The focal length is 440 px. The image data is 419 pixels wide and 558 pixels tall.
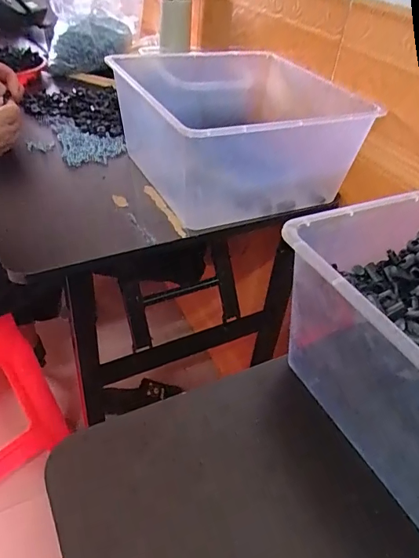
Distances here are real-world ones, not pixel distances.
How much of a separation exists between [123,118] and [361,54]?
361 millimetres

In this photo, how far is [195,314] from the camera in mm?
1171

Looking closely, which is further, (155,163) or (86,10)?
(86,10)

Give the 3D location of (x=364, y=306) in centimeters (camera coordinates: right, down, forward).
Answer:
(9.9, 1.7, 28.3)

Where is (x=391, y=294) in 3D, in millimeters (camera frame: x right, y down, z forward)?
(157, 13, 382)

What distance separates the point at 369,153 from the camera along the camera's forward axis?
60.3 centimetres

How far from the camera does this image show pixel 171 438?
35.3 centimetres

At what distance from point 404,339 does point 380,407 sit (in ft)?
0.239

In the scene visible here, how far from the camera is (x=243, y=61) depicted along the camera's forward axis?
2.310 feet

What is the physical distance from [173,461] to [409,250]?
28.5cm

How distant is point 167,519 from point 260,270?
656mm

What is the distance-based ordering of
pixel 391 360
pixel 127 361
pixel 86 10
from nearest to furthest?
pixel 391 360, pixel 127 361, pixel 86 10

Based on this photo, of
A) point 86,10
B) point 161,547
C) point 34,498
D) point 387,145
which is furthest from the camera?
point 34,498

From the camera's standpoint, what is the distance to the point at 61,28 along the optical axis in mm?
845

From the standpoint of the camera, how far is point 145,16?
1110 mm

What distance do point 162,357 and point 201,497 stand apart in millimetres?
370

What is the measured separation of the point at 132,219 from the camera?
0.568 m

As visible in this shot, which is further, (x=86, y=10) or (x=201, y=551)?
(x=86, y=10)

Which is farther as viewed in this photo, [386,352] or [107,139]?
[107,139]

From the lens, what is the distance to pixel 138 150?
0.704m

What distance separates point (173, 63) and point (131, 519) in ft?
1.996

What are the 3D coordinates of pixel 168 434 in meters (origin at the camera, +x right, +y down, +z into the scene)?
(-0.033, 0.125, 0.353)

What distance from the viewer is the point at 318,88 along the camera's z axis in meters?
0.637
